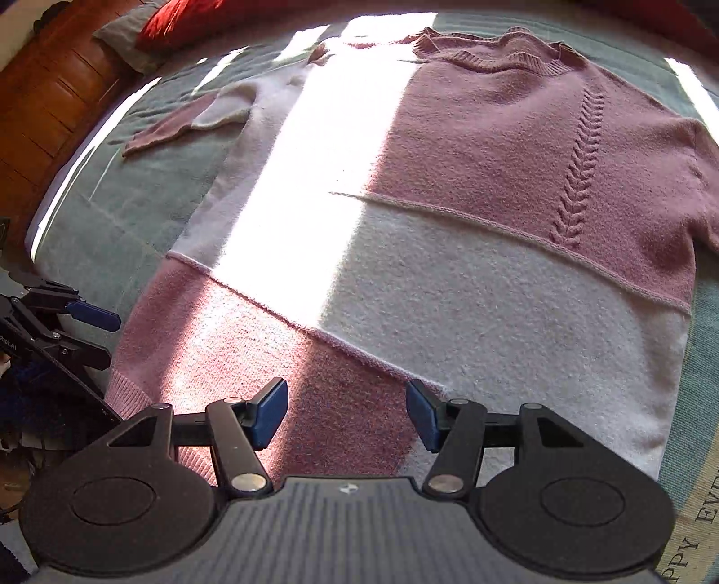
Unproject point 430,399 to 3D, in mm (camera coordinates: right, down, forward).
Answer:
(28, 30, 107)

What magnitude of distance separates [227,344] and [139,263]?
19.6cm

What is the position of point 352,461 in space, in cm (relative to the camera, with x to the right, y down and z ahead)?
(0.3, 9.0, 18.4)

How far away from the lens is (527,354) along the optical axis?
168 mm

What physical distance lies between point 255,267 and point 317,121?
16.6cm

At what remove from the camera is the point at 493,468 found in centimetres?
14.1

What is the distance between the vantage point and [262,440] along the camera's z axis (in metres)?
0.097

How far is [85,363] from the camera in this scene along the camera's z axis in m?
0.191

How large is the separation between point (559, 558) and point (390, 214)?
220 millimetres

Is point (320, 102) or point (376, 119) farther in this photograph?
point (320, 102)

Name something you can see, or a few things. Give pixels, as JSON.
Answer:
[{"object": "wooden panel", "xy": [54, 90]}, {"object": "red pillow", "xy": [179, 17]}]

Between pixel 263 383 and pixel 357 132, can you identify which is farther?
pixel 357 132

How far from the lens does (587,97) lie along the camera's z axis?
0.667 feet

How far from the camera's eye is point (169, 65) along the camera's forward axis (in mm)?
759

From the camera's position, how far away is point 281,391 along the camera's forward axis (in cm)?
12.0

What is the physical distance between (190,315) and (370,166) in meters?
0.194

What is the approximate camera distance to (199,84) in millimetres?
531

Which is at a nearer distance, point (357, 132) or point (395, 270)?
point (395, 270)
